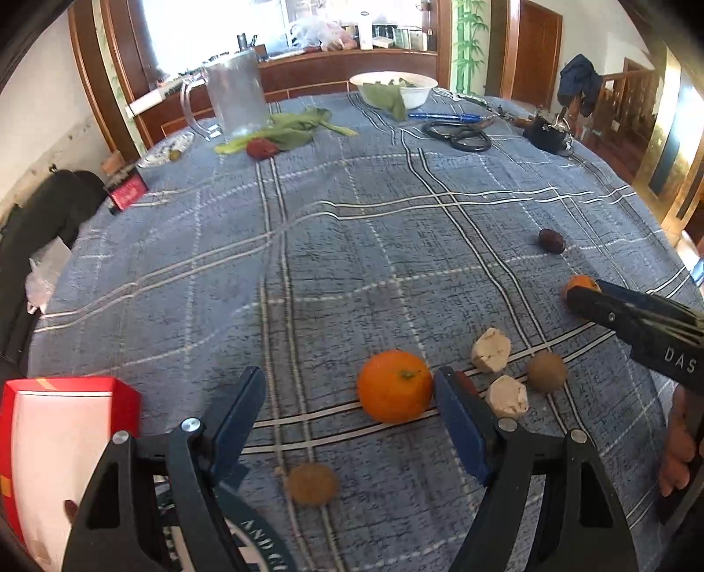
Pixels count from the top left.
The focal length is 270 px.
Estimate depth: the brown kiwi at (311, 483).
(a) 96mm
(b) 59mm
a
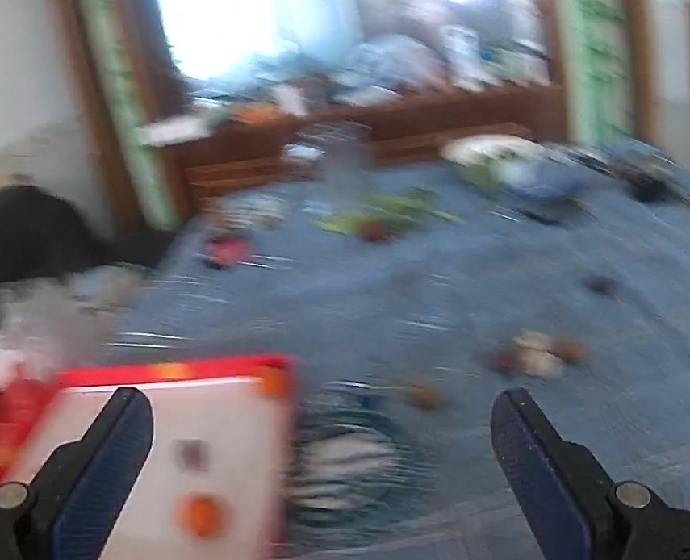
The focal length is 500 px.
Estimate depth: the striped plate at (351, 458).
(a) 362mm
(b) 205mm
a
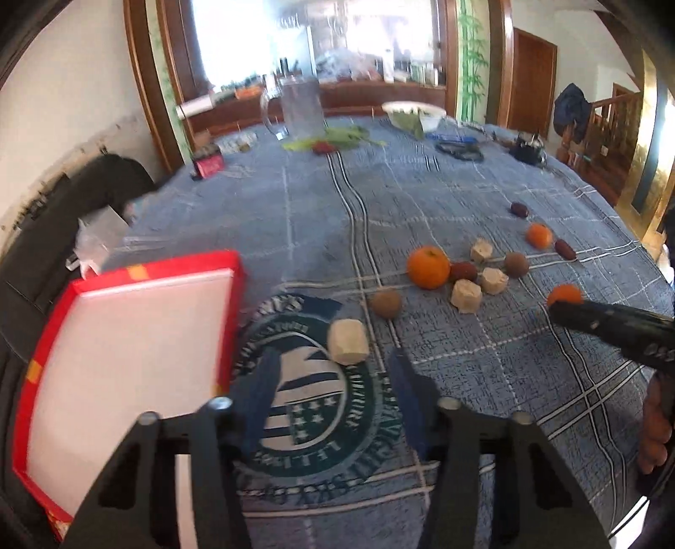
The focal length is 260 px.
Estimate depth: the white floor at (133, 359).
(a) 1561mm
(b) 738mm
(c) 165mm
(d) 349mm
c
